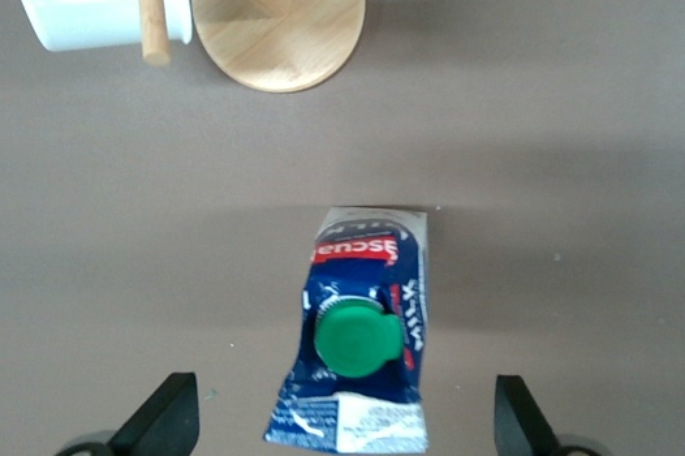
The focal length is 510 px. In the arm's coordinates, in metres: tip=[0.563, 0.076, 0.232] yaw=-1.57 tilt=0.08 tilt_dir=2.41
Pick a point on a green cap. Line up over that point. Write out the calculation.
Green cap: at (357, 335)
Going straight down, the gripper lands at: (358, 350)
Offset right in the image ≈ -0.001 m
Offset up in the image ≈ 0.007 m
Image right, in the arm's axes = (cos(yaw), sin(yaw)) = (cos(-1.57), sin(-1.57)) = (0.001, -1.000)
Image up, in the arm's axes = (-sin(yaw), cos(yaw)) = (1.000, 0.001)
Move = offset right · image right + offset up · image up = -0.001 · (0.001, -1.000) + 0.007 · (1.000, 0.001) = (0.007, 0.001) m
Target = tip + move = (0.563, 0.076) + (0.007, 0.001) = (0.570, 0.077) m
Distance to move = √(0.007² + 0.001²) = 0.007 m
Lined up to begin with (within 0.02 m)? 0.007 < 0.02, so yes
